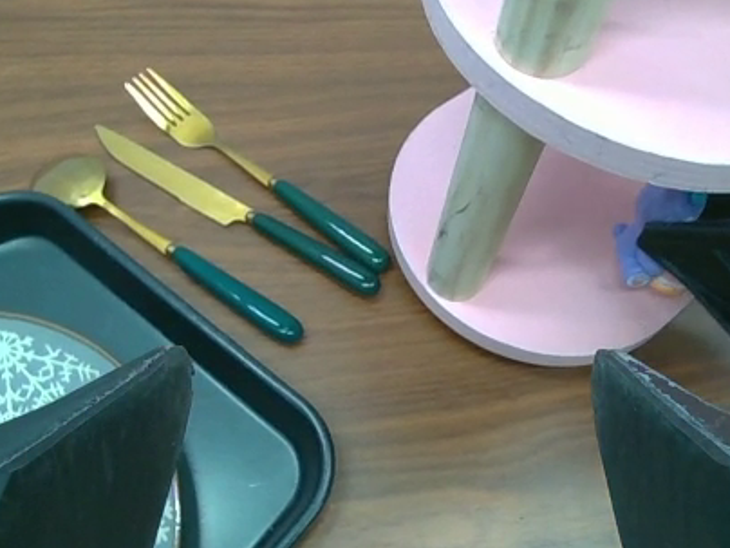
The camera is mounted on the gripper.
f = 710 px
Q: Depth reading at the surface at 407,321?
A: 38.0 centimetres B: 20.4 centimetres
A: A
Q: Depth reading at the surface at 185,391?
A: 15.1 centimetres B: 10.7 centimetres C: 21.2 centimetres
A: A
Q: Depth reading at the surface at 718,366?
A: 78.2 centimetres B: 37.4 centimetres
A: B
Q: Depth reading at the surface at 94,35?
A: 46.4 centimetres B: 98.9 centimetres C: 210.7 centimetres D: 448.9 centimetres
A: A
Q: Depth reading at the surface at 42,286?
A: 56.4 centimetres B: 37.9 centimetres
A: B
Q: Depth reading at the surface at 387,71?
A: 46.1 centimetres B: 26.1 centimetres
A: A
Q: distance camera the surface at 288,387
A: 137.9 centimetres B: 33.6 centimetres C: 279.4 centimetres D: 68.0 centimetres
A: B
